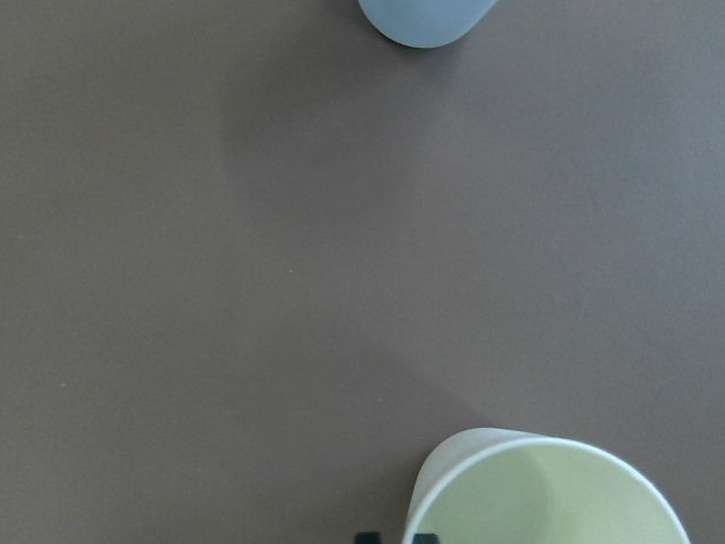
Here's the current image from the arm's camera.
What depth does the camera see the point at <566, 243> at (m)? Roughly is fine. Roughly 0.24 m
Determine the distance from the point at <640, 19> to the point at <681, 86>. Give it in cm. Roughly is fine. Roughly 4 cm
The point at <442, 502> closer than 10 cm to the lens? No
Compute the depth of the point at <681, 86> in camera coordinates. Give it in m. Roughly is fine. Roughly 0.25 m
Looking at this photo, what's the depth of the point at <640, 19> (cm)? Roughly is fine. Roughly 25 cm
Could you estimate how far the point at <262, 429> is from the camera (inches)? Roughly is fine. Roughly 8 in
